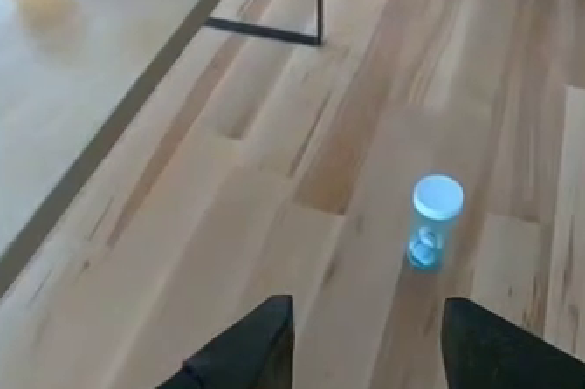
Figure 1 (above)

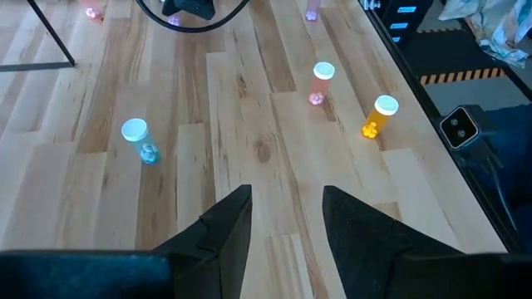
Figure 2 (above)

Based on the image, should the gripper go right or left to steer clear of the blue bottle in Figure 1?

Left.

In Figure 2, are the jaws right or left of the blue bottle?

Right.

